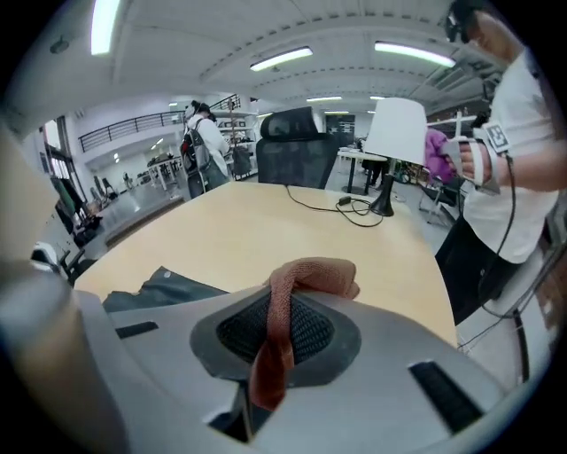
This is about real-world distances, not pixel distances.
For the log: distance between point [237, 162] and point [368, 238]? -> Approximately 197.4 centimetres
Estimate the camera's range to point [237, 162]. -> Approximately 182.5 centimetres
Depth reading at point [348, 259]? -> Approximately 26.2 centimetres
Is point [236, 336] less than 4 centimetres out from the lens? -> No
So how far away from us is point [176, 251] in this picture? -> Approximately 30.9 centimetres
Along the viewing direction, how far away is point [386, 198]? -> Approximately 38.3 centimetres
